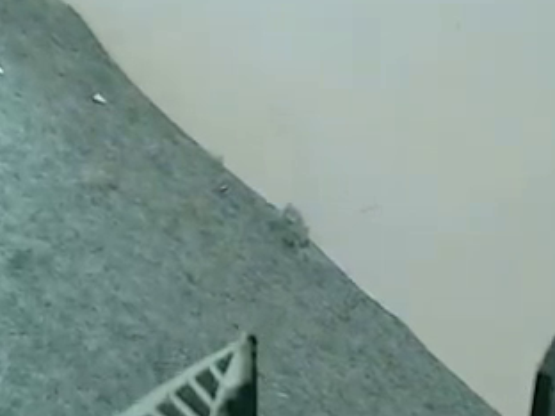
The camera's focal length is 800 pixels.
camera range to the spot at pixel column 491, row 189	540 mm
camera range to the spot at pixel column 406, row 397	488 mm
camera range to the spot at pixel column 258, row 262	515 mm
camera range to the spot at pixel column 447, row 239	564 mm
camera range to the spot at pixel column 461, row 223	556 mm
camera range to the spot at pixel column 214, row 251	496 mm
